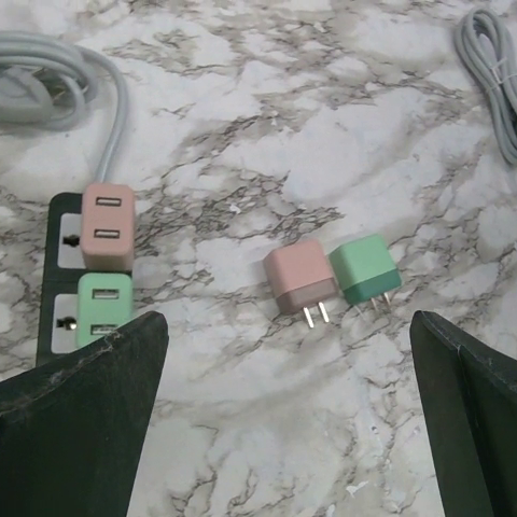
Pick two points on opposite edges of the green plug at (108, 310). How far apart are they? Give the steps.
Physical size ≈ 2.5 cm
Opposite edges: (77, 310), (131, 310)
Size in pixels = 131 − 77 = 54 px
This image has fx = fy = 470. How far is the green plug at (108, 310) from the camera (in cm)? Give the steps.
Distance from the camera = focal length × physical size ÷ size in pixels = 470 × 2.5 ÷ 54 = 21.8 cm
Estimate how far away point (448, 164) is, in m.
0.450
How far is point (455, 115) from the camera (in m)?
0.471
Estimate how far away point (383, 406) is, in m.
0.361
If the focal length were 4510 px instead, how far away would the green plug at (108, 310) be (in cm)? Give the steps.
Distance from the camera = focal length × physical size ÷ size in pixels = 4510 × 2.5 ÷ 54 = 208.8 cm
